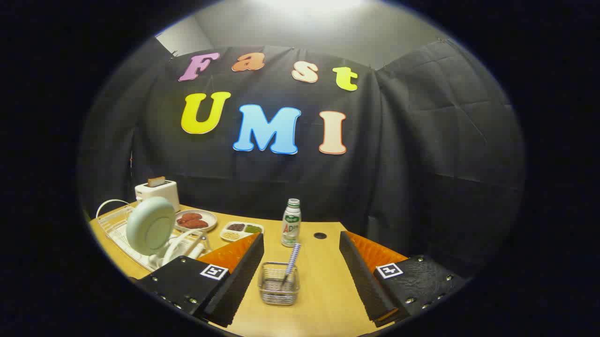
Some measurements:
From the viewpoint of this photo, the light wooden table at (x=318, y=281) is 0.285 m away.
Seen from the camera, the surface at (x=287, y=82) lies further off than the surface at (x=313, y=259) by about 0.407 m.
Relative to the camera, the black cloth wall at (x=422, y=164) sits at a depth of 0.565 m.
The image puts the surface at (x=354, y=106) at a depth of 0.883 m.
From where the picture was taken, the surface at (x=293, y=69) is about 0.793 m away.
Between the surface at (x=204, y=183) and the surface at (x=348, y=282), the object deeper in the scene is the surface at (x=204, y=183).
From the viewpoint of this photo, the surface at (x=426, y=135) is 0.543 m away.
